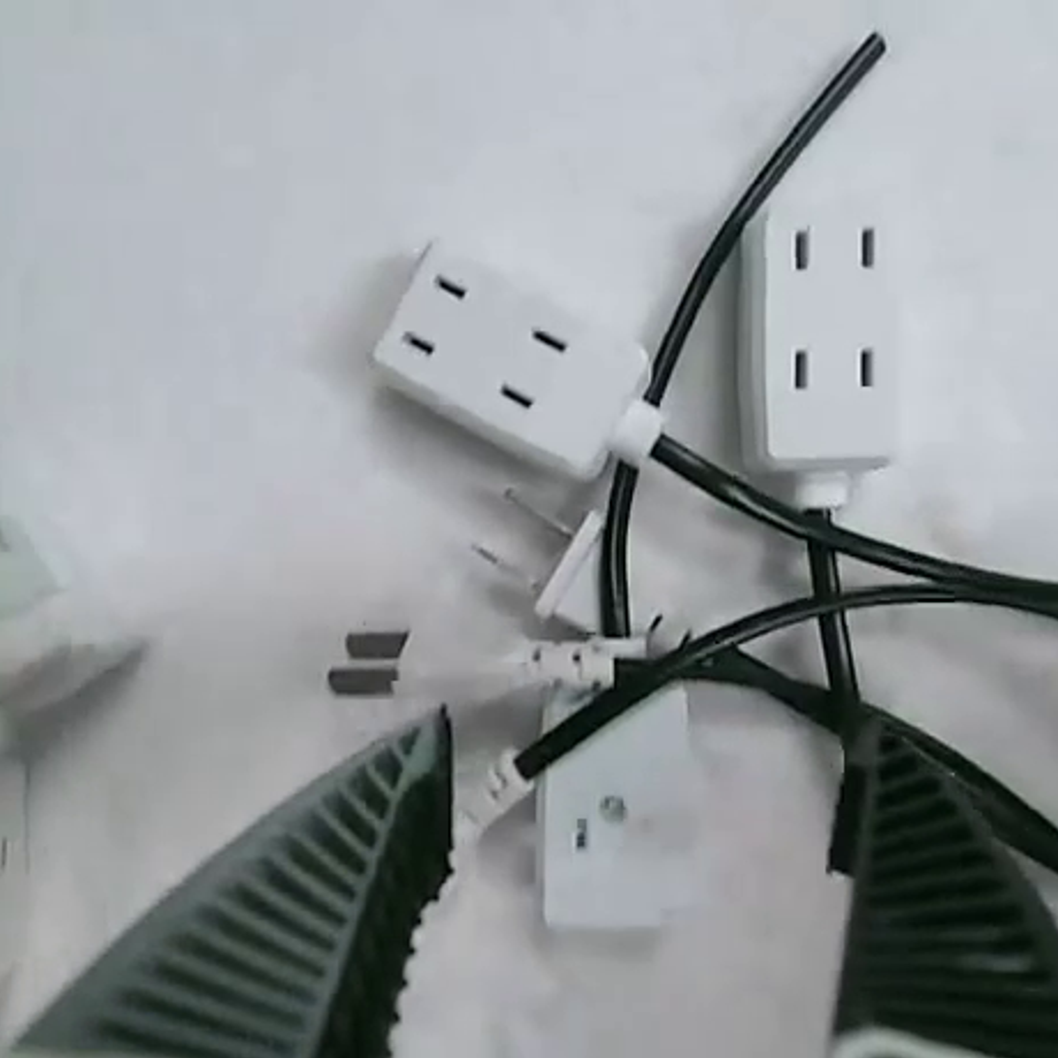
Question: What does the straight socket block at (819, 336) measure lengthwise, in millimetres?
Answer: About 46mm.

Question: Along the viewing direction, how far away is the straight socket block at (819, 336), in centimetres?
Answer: About 19.1cm.

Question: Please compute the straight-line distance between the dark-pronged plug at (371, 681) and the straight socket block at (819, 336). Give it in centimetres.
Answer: About 10.7cm.

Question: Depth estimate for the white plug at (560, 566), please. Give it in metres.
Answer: About 0.195m.

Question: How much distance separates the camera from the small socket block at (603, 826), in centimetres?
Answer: About 19.4cm.

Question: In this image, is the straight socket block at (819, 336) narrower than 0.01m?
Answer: No.

